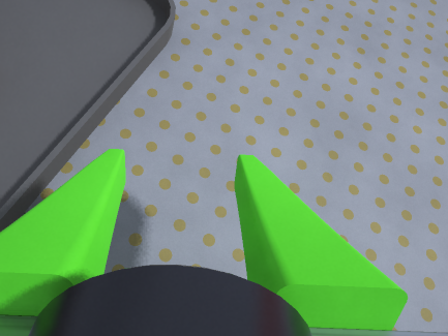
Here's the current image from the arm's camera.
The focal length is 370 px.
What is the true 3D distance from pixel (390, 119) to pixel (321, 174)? Roughly 7.7 cm.
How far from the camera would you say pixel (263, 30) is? 28.0 cm or so.
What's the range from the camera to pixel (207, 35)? About 26.4 cm.
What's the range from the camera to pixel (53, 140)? Around 19.8 cm.
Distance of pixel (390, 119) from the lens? About 27.3 cm from the camera.
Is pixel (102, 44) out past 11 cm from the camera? Yes.
